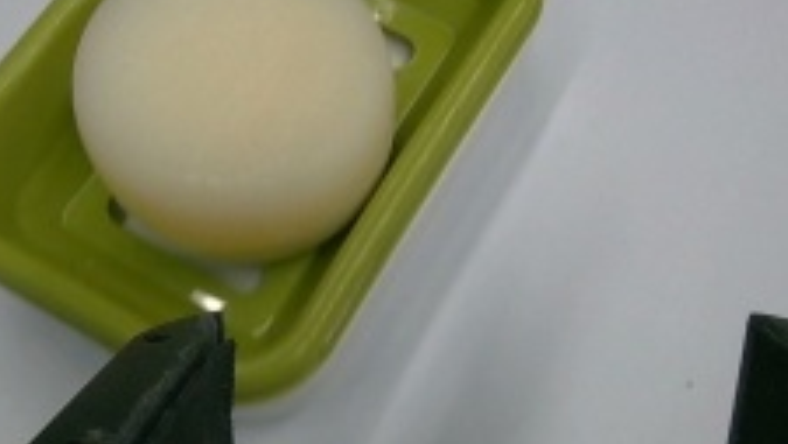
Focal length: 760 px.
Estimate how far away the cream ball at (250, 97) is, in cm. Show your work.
True size ≈ 6.5 cm
Endpoints: (75, 97), (397, 97)
Apparent size = 397 - 75 = 322 px
Depth = focal length · true size / apparent size = 760 · 6.5 / 322 = 15.3 cm
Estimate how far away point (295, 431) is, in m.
0.179
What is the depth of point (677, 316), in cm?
19.1
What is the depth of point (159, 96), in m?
0.148
